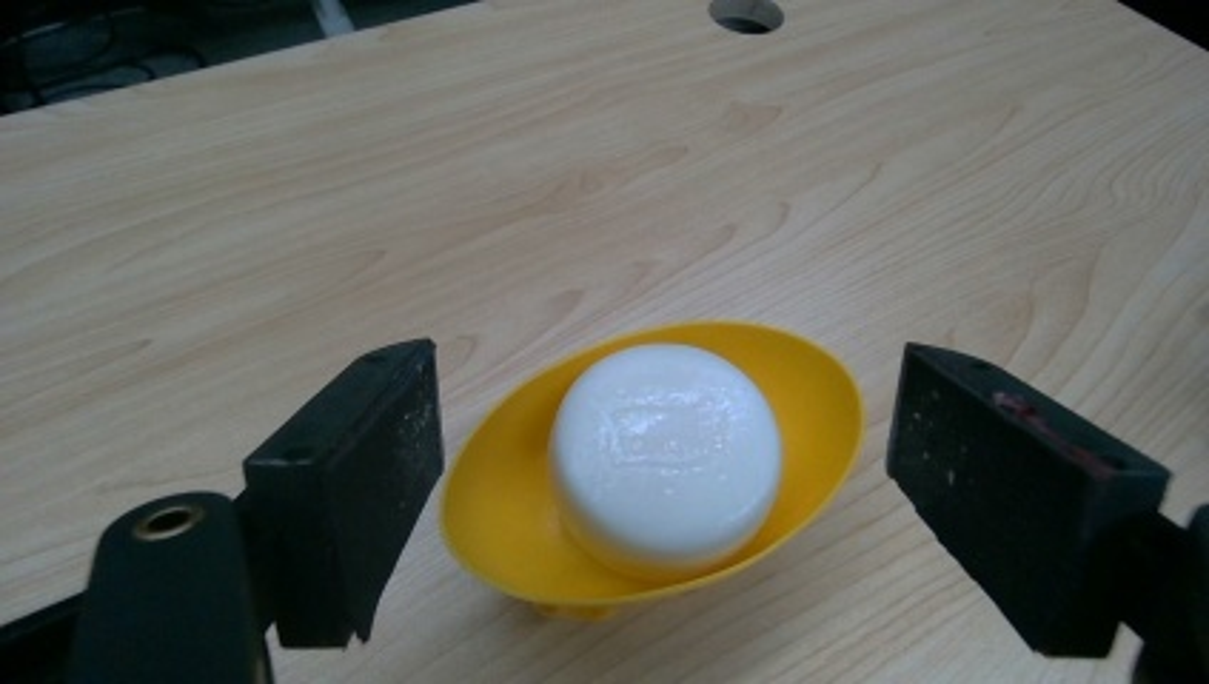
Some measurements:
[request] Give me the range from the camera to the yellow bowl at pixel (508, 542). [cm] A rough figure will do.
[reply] 18 cm.
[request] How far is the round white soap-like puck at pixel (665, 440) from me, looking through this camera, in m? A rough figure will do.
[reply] 0.17 m.
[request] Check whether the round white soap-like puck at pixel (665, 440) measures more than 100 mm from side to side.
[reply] Nope.
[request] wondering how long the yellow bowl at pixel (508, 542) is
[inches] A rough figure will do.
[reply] 5 in.
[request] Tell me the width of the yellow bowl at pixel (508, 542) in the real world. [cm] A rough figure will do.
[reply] 7 cm.
